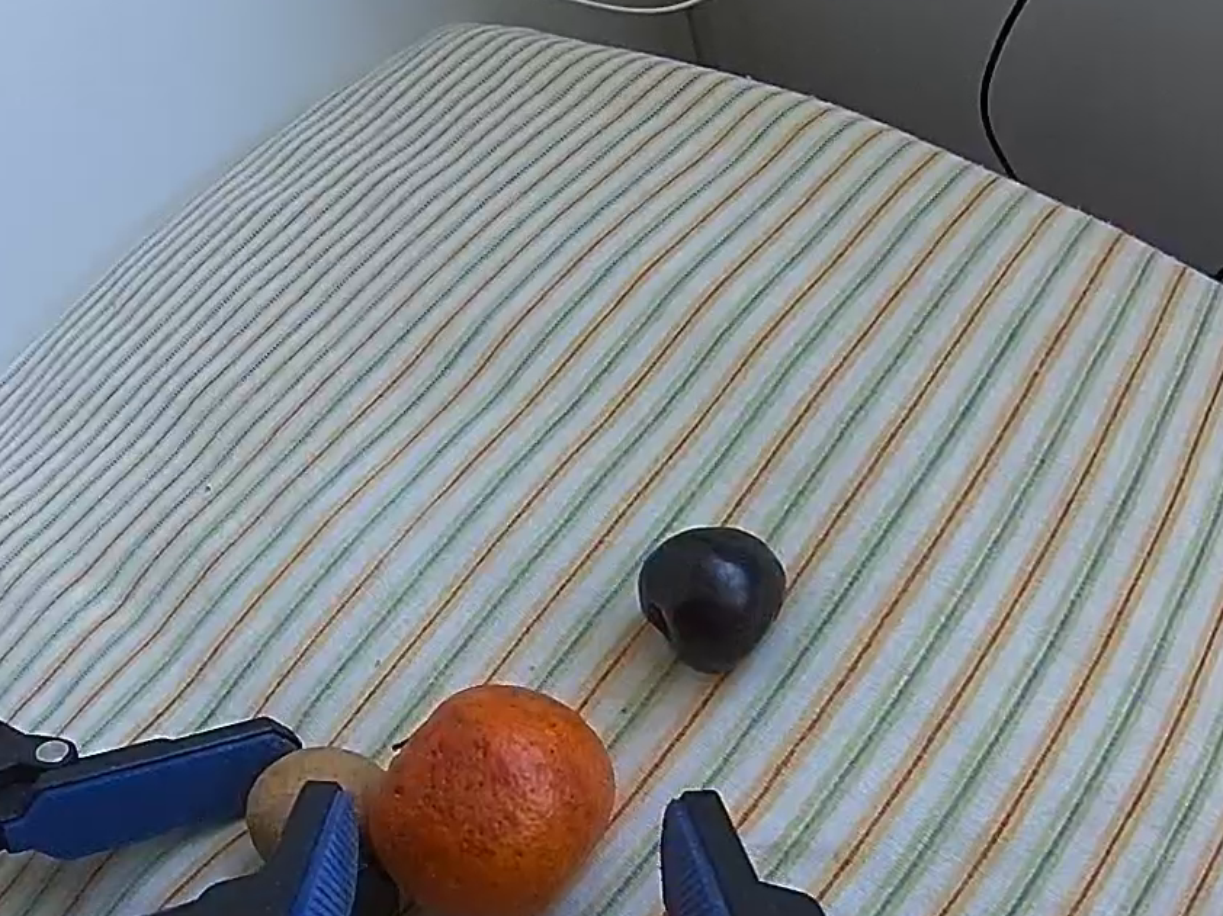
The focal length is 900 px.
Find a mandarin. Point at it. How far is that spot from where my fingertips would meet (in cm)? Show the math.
Where the fingertips would meet: at (506, 830), depth ~ 12.9 cm
Mandarin: at (491, 802), depth ~ 12.2 cm
Forward = object depth - fingertip depth = 12.2 - 12.9 = -0.7 cm
Right of the fingertips ~ -0.2 cm
Down from the fingertips ~ -0.6 cm
Total distance = sqrt(forward**2 + right**2 + down**2) = sqrt((-0.7)**2 + (-0.2)**2 + (-0.6)**2) = 0.9 cm
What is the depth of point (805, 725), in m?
0.142
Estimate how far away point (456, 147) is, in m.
0.260
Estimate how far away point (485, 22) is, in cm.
33.6
